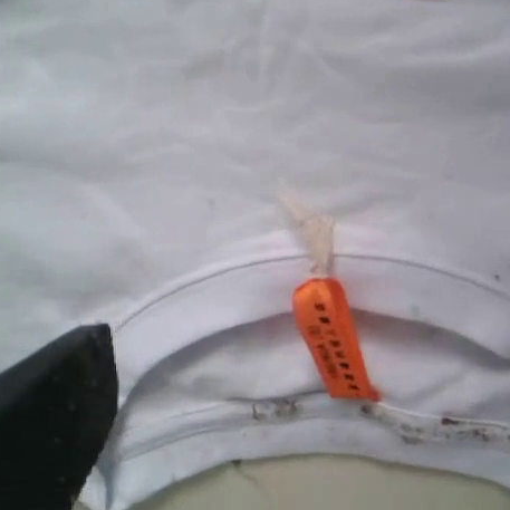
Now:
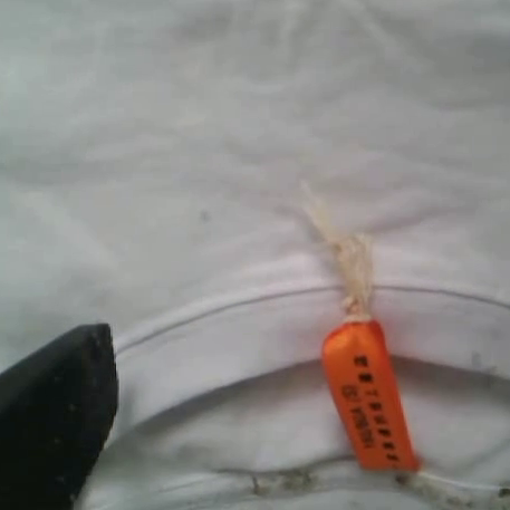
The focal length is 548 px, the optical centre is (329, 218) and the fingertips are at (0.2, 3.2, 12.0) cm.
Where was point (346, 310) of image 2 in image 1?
[311, 271]
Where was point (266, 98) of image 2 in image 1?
[251, 116]
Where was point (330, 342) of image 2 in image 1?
[298, 293]
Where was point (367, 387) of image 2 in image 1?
[327, 328]
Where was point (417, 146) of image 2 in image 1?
[363, 150]
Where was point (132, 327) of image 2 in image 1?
[160, 285]
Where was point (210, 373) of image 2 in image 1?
[215, 318]
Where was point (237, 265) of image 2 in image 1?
[234, 238]
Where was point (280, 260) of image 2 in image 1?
[267, 235]
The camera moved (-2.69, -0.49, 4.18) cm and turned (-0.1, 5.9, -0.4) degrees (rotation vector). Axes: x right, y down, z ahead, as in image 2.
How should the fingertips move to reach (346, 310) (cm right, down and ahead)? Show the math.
In image 1: (311, 271)
Lens distortion: small
Without the rotation = (311, 271) rotated by (0.1, -5.9, 0.4) degrees = (254, 270)
Shift in x = 254 - 346 = -92 px
Pixels from centre = 254 - 329 = -75 px
Depth = (focal length × move right - pixels from centre × move ahead) / shift = (548 × (-2.69) - (-75) × 4.18) / (-92) = (-1474.12 - (-313.5)) / (-92) = -1160.62 / (-92) = 12.6 cm
Right of the camera = (x - centre x) × depth / focal length = (346 - 329) × 12.6 / 548 = 0.4 cm
Down from the camera = (y - centre y) × depth / focal length = (310 - 218) × 12.6 / 548 = 2.1 cm
Offset = (right, down, depth) - fingertips = (0.4, 2.1, 12.6) - (0.2, 3.2, 12.0) = (0.2, -1.1, 0.6) cm
If I closed now, would that point be between the fingertips? maybe
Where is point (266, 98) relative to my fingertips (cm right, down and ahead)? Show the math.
In image 1: (251, 116)
Lens distortion: small
Without the rotation = (251, 116) rotated by (0.1, -5.9, 0.4) degrees = (193, 112)
Shift in x = 193 - 266 = -73 px
Pixels from centre = 193 - 329 = -136 px
Depth = (focal length × move right - pixels from centre × move ahead) / shift = (548 × (-2.69) - (-136) × 4.18) / (-73) = (-1474.12 - (-568.48)) / (-73) = -905.64 / (-73) = 12.4 cm
Right of the camera = (x - centre x) × depth / focal length = (266 - 329) × 12.4 / 548 = -1.4 cm
Down from the camera = (y - centre y) × depth / focal length = (98 - 218) × 12.4 / 548 = -2.7 cm
Offset = (right, down, depth) - fingertips = (-1.4, -2.7, 12.4) - (0.2, 3.2, 12.0) = (-1.6, -5.9, 0.4) cm
If I closed now, would that point be between the fingertips? no
